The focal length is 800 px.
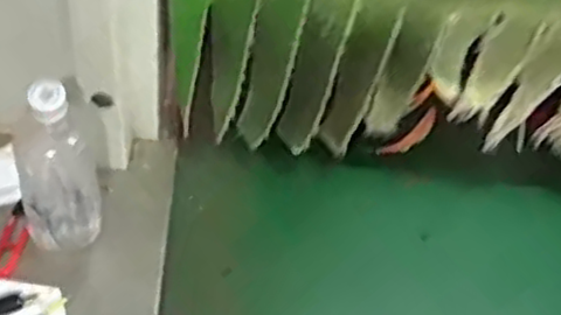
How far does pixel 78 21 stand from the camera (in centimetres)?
65.8

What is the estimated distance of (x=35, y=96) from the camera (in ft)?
1.98

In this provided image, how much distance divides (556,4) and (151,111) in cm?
38.5

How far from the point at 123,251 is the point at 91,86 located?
0.520 ft

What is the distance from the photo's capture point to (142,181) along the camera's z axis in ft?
2.58

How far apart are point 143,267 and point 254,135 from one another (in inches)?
7.09

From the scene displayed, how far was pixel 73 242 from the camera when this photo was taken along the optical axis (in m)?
0.72

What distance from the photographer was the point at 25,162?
0.65 metres

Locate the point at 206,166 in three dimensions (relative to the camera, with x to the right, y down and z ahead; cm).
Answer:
(-7.7, 0.9, 82.4)

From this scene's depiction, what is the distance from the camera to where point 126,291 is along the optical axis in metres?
0.73

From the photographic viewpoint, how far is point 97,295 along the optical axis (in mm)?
709

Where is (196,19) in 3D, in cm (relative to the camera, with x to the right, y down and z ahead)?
(-7.5, -12.4, 71.1)

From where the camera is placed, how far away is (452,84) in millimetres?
771

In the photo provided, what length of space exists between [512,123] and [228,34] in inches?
11.23

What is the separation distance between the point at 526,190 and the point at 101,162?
1.456 feet

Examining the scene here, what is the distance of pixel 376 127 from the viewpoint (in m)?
0.81

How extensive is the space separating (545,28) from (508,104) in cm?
10.1

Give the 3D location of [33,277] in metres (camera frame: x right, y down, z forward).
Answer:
(-0.221, 0.107, 0.700)
